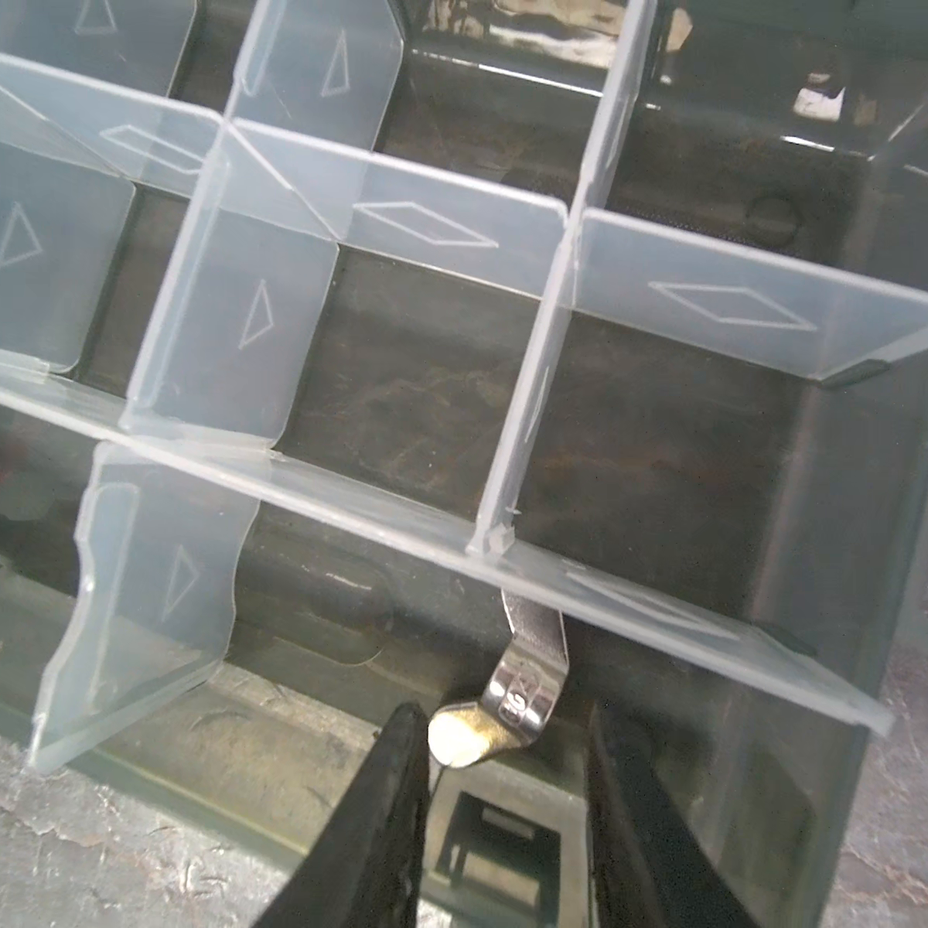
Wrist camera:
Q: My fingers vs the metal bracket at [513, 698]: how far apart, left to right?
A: 0.3 cm right
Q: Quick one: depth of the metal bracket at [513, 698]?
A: 12.5 cm
